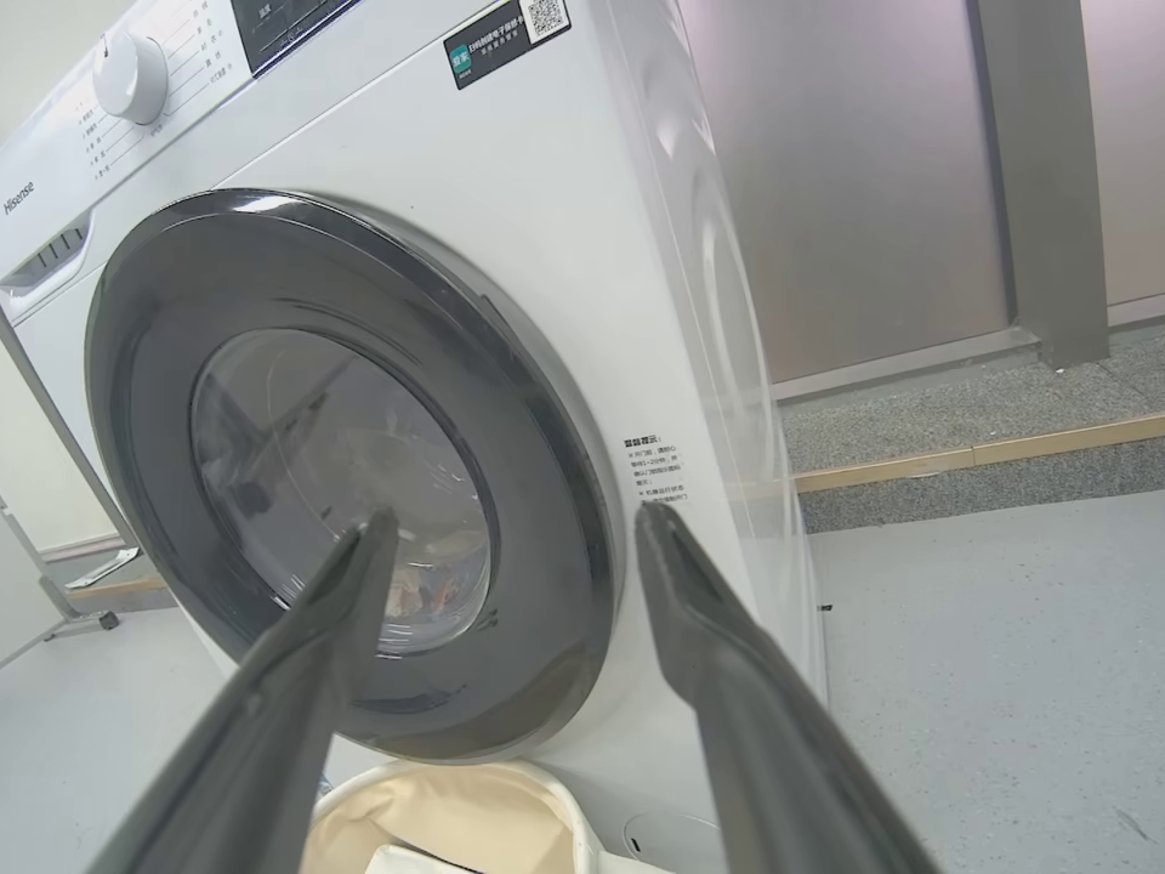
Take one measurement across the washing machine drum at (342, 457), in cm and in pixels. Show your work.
True span ≈ 45.2 cm
Edges: (194, 197), (512, 755)
Apparent span = √((512 - 194)² + (755 - 197)²) = 642 px
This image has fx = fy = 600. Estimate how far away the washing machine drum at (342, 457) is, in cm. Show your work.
Depth = focal length × true span / apparent span = 600 × 45.2 / 642 = 42.2 cm
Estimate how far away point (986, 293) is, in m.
1.042
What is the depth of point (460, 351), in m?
0.347
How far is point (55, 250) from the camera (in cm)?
49.6
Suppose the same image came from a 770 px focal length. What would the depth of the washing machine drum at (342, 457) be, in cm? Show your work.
Depth = focal length × true span / apparent span = 770 × 45.2 / 642 = 54.2 cm
